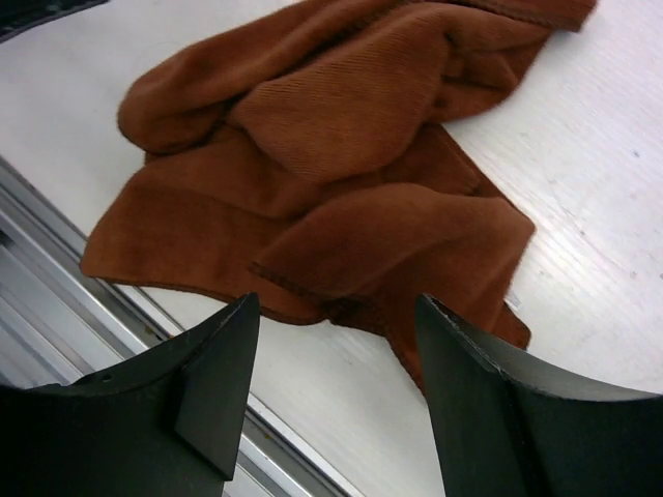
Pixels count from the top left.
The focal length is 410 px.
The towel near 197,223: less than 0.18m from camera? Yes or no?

no

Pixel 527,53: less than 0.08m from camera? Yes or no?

no

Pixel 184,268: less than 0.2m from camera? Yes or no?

no

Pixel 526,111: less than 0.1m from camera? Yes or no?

no

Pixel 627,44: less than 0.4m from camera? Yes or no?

yes

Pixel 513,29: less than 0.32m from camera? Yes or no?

yes

